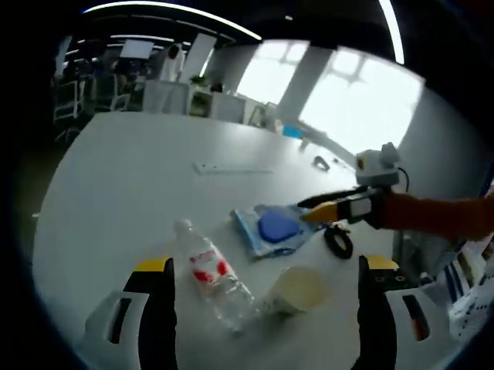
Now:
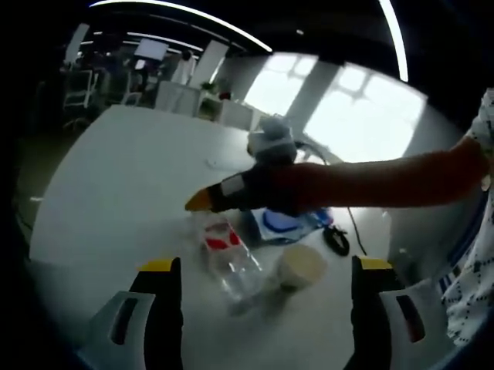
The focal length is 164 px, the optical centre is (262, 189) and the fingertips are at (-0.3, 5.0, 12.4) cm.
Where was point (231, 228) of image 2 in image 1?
[218, 256]
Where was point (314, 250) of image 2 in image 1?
[310, 272]
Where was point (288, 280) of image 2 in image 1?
[283, 309]
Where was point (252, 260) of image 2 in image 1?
[243, 288]
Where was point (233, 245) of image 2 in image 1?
[221, 275]
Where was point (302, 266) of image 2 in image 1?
[297, 294]
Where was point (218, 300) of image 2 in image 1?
[212, 325]
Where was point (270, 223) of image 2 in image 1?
[266, 233]
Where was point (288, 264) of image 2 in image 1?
[282, 294]
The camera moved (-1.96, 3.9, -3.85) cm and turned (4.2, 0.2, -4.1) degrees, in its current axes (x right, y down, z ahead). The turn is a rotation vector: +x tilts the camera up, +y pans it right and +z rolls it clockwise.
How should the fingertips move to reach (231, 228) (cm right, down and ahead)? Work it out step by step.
Match in image 1: (218, 256)
Lens distortion: too large to triangulate
Depth by eye ≈ 22.5 cm
Right of the camera ≈ -4.5 cm
Down from the camera ≈ 5.6 cm
From the fingertips = (right, down, depth) - fingertips = (-4.5, 5.6, 22.5) - (-0.3, 5.0, 12.4) = (-4.2, 0.6, 10.1) cm
Between the fingers? no
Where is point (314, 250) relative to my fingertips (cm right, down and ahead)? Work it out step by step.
Match in image 1: (310, 272)
Lens distortion: too large to triangulate
Depth by eye ≈ 22.6 cm
Right of the camera ≈ 7.8 cm
Down from the camera ≈ 9.3 cm
From the fingertips = (right, down, depth) - fingertips = (7.8, 9.3, 22.6) - (-0.3, 5.0, 12.4) = (8.1, 4.3, 10.2) cm
Between the fingers? no
